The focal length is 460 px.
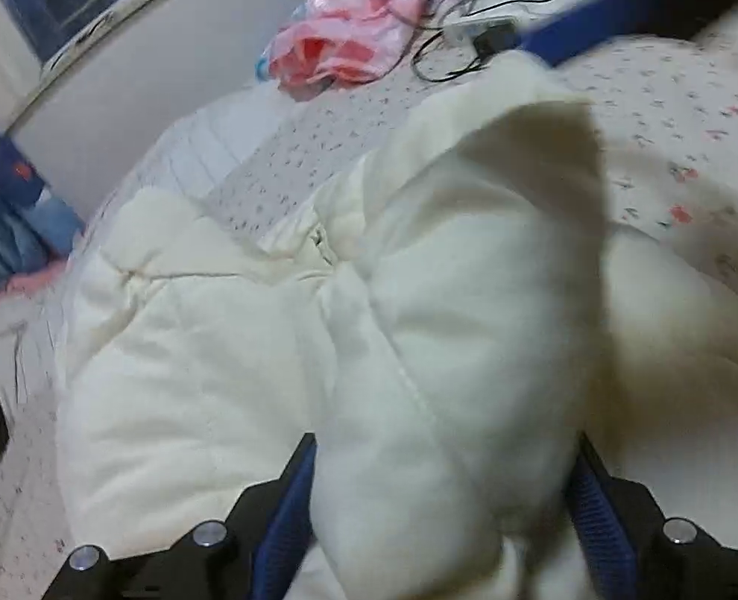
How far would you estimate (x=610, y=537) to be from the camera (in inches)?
2.77

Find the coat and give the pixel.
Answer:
[446, 368]

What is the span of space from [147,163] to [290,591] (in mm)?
1116

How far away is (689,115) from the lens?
0.283 metres

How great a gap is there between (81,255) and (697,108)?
3.692ft

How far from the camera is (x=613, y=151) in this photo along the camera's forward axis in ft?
0.992

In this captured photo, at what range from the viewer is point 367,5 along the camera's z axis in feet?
2.652

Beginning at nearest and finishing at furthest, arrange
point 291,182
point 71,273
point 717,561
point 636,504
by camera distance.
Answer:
point 717,561
point 636,504
point 291,182
point 71,273

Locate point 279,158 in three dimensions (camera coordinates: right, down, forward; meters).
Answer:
(-0.142, -0.217, 0.679)

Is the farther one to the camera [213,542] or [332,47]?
[332,47]

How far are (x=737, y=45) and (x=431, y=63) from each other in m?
0.466

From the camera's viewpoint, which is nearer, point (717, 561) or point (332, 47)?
point (717, 561)

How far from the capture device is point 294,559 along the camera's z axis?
81 millimetres

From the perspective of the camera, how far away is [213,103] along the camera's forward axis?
1058 mm

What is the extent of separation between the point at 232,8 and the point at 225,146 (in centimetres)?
52.9

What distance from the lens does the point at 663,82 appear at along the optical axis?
33.0 cm

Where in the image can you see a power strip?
(483, 29)

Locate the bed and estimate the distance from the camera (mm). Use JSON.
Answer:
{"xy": [729, 144], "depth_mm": 241}

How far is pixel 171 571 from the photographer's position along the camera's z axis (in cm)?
6.5

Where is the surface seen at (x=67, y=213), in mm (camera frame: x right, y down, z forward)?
(-776, -226, 970)
